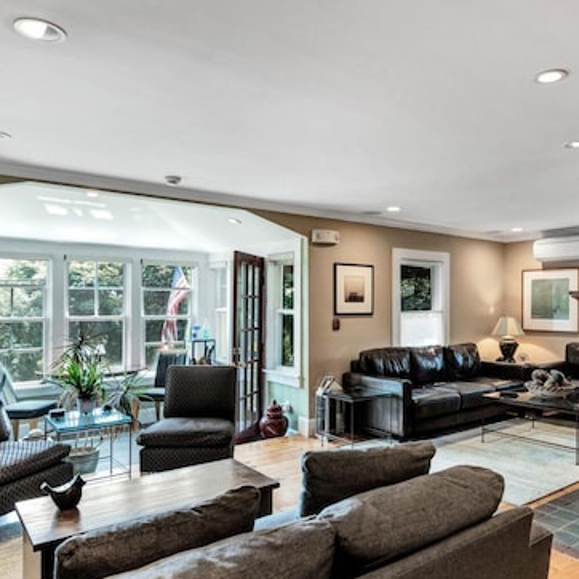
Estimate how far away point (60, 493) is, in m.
2.215
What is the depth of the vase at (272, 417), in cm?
541.4
